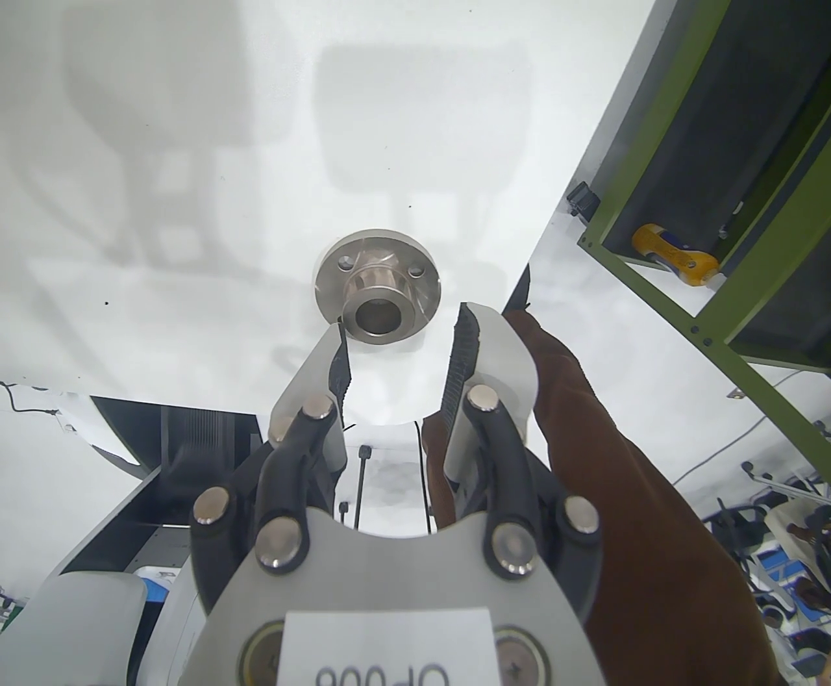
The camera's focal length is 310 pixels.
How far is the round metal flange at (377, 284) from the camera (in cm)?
13.5
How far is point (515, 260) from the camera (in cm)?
13.8
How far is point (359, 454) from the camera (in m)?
1.34
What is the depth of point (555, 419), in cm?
54.9
